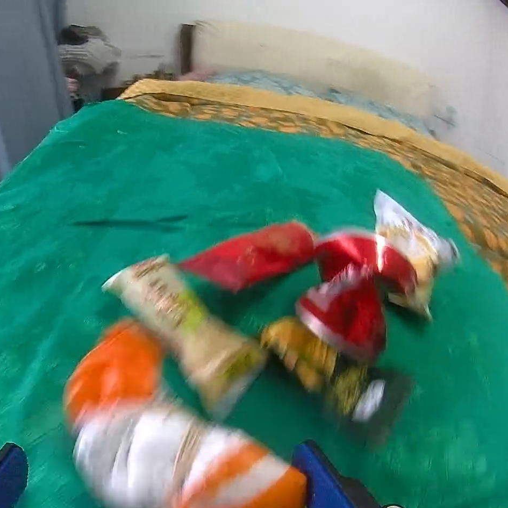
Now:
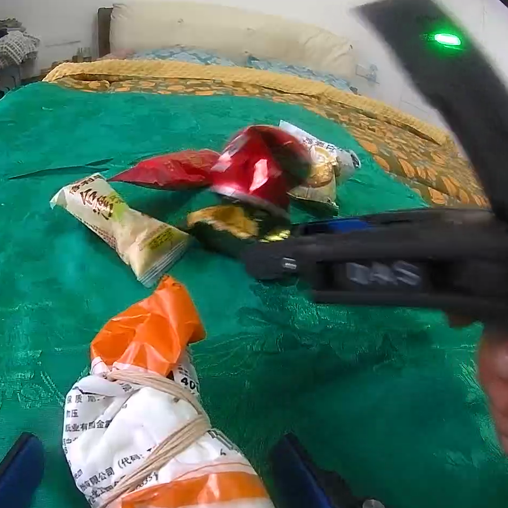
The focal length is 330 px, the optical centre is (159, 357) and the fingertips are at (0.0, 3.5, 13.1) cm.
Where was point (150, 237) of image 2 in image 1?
[225, 365]
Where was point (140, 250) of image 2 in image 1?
[212, 379]
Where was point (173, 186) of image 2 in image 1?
[251, 282]
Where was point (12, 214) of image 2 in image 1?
[65, 278]
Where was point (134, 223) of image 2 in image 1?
[209, 343]
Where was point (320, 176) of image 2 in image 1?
[419, 275]
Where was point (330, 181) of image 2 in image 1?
[428, 283]
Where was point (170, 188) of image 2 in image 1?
[248, 286]
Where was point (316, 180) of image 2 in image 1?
[415, 283]
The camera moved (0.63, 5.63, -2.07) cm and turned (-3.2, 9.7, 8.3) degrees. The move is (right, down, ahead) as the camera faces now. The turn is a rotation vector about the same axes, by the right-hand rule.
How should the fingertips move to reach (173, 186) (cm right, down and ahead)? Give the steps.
Match in image 1: (251, 282)
Lens distortion: too large to triangulate
Depth by eye ≈ 19.5 cm
Right of the camera ≈ 0.9 cm
Down from the camera ≈ -11.2 cm
From the fingertips = (right, down, depth) - fingertips = (0.9, -11.2, 19.5) - (0.0, 3.5, 13.1) = (0.9, -14.7, 6.4) cm
If I closed now, would that point be between the fingertips? no
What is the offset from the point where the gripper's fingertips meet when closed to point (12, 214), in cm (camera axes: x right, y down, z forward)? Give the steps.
Match in image 1: (65, 278)
Lens distortion: too large to triangulate
Depth by eye ≈ 21.3 cm
Right of the camera ≈ -11.1 cm
Down from the camera ≈ -10.7 cm
From the fingertips = (right, down, depth) - fingertips = (-11.1, -10.7, 21.3) - (0.0, 3.5, 13.1) = (-11.1, -14.2, 8.2) cm
If I closed now, would that point be between the fingertips? no
